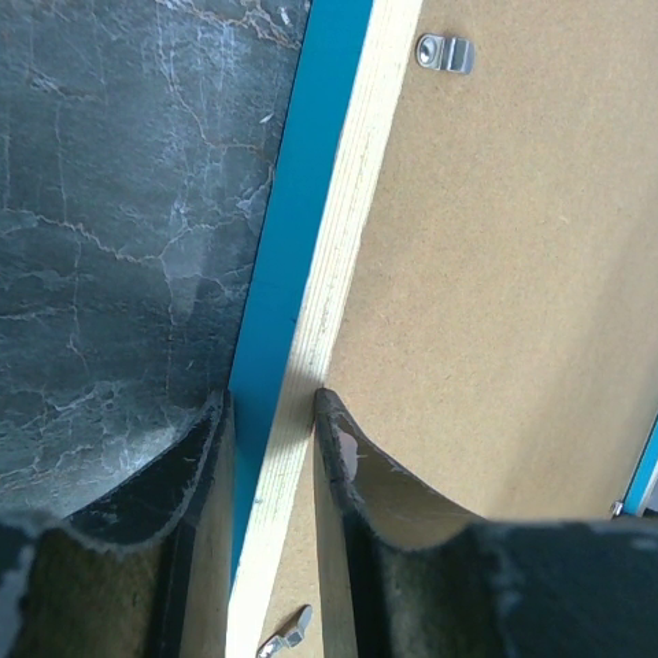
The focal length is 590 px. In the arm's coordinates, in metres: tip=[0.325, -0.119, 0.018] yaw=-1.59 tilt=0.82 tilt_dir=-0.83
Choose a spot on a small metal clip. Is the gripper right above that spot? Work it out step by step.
Small metal clip: at (444, 54)
Where the gripper would land: (274, 404)
Offset right in the picture ≈ 0.054 m
Offset up in the picture ≈ 0.083 m
Picture right, in the arm's axes = (cos(yaw), sin(yaw)) = (cos(-1.59), sin(-1.59)) = (-0.019, -1.000)
Picture up, in the arm's axes = (-sin(yaw), cos(yaw)) = (1.000, -0.019)
Move = offset right × picture right + offset up × picture up = 0.054 × (-0.019, -1.000) + 0.083 × (1.000, -0.019) = (0.082, -0.056) m
Target = tip + move = (0.325, -0.119) + (0.082, -0.056) = (0.407, -0.175) m
Distance to move = √(0.082² + (-0.056)²) = 0.099 m
Lined up (within 0.02 m)? 0.099 ≥ 0.02, so no
